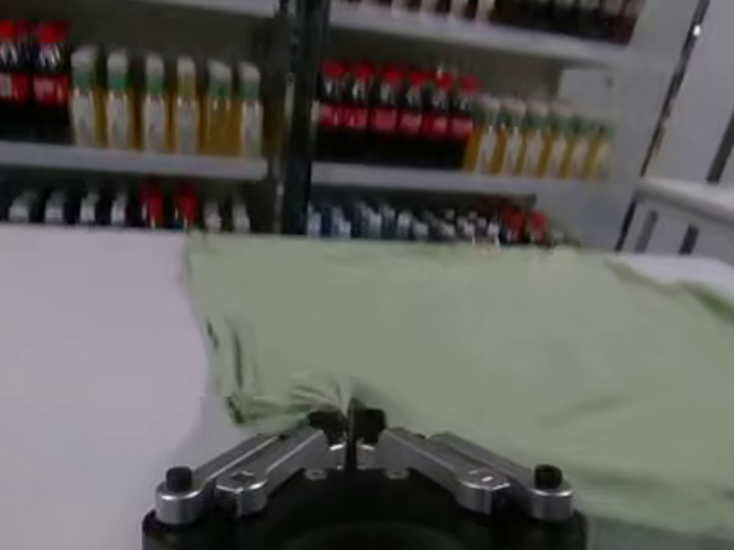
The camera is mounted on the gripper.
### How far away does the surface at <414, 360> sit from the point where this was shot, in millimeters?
445mm

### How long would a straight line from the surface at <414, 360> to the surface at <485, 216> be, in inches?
51.1in

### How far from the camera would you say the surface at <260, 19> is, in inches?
56.3in

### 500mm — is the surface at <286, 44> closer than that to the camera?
no

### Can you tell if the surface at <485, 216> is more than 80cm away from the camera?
yes

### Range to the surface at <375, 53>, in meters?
1.594m

